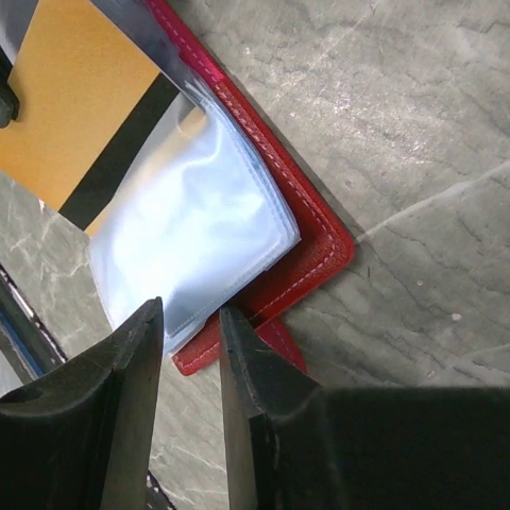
[request] Quick check: is the red card holder at pixel (311,239) more than 3 centimetres away from the fingertips on the gripper, as the crow flies?
[reply] yep
[request] The red card holder at pixel (311,239) stays where it is. Does the gold-brown card at pixel (68,118) need to move up or down in the image to get there?
[reply] down
[request] quick one: does the red card holder at pixel (311,239) move right or left to get to the gold-brown card at pixel (68,118)?
[reply] left
